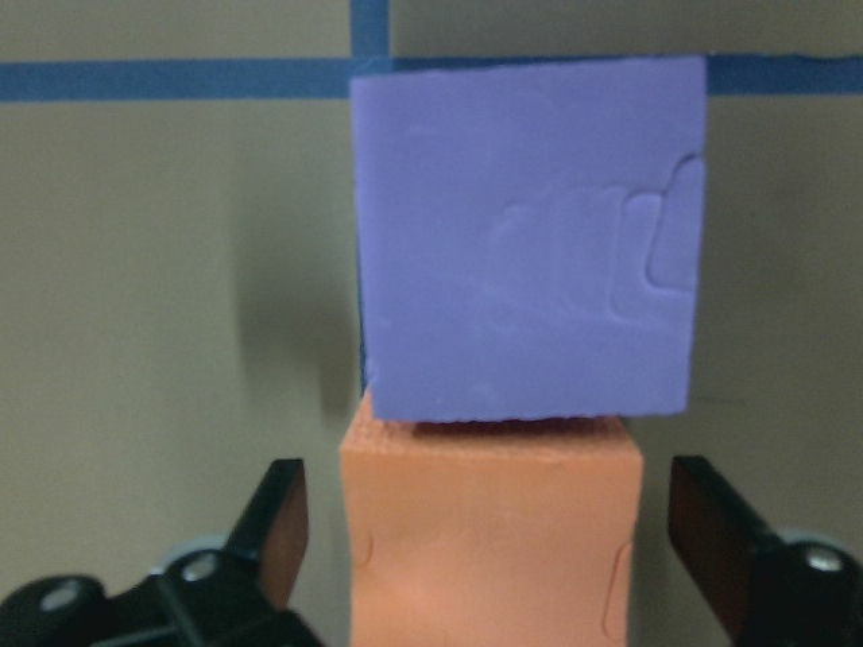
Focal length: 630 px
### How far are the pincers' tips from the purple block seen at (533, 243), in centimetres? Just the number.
7

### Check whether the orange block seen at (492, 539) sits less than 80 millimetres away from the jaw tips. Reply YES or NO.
YES

